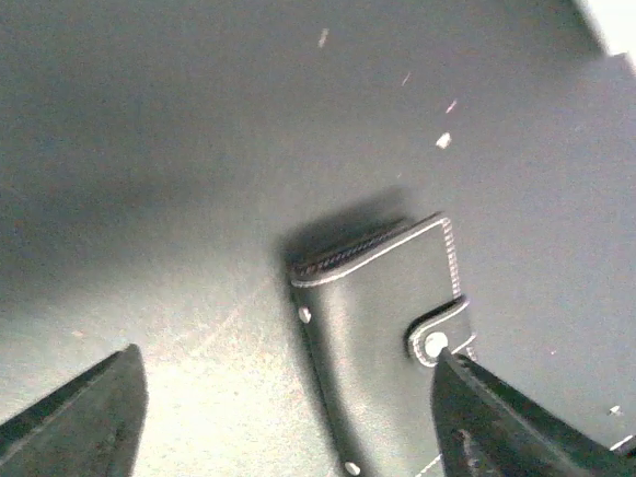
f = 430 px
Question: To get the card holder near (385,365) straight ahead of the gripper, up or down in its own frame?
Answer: Down

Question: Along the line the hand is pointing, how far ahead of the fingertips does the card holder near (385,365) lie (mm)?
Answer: 59 mm

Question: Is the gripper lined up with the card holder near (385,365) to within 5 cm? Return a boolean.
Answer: False

